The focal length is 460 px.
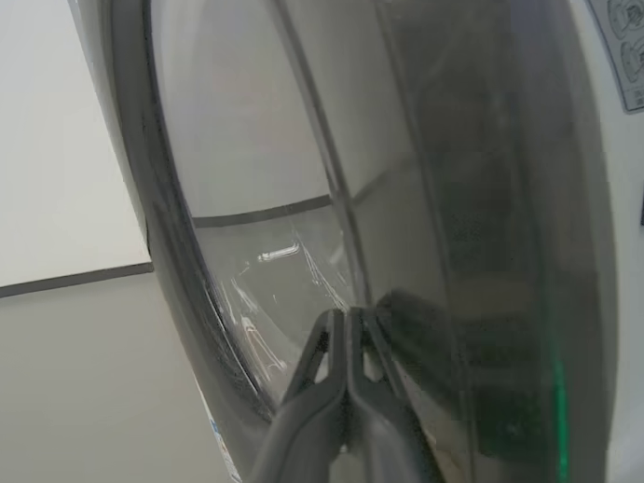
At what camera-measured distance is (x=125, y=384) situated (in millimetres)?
938

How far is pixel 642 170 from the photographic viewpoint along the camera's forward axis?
0.18 m

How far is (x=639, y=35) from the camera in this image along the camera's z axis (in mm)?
161

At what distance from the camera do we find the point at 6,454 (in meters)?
0.80

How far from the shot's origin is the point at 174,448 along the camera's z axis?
2.457ft

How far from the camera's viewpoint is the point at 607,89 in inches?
6.85

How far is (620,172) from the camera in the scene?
7.15 inches

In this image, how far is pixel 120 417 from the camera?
0.84 metres

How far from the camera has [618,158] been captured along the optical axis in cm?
18.0
